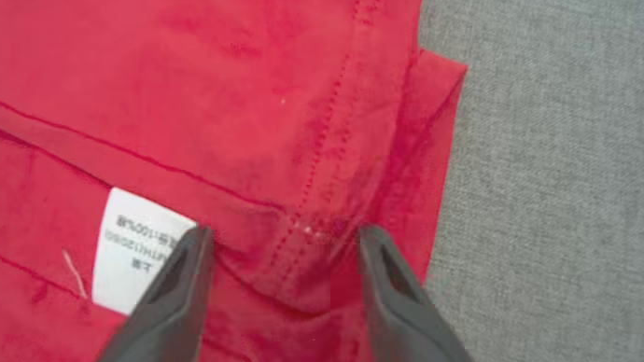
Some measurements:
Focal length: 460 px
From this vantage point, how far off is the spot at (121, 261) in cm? 10.8 cm
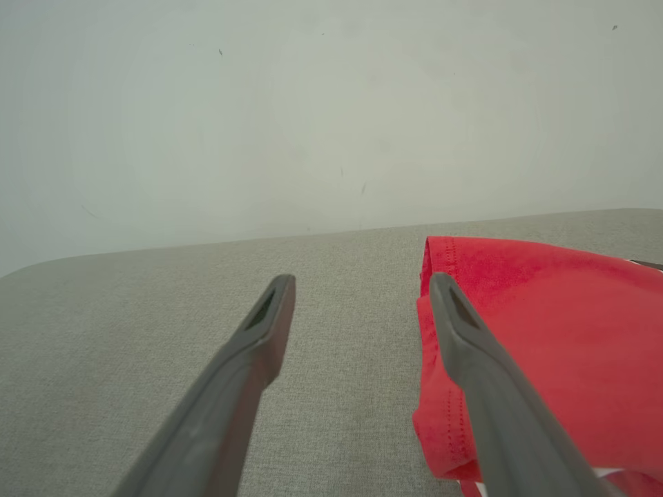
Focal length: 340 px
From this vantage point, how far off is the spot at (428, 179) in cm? 55.4 cm
